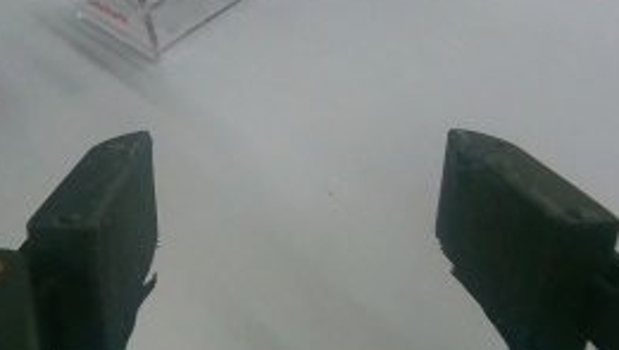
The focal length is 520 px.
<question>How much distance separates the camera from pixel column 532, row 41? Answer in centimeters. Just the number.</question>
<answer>28.1</answer>
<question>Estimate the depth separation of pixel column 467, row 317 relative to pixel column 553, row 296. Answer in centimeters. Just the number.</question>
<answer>10.2</answer>
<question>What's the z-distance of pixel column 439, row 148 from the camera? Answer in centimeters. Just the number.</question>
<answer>23.2</answer>
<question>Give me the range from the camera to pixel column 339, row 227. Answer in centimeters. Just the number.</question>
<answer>20.6</answer>
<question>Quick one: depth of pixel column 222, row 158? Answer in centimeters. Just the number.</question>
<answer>23.0</answer>
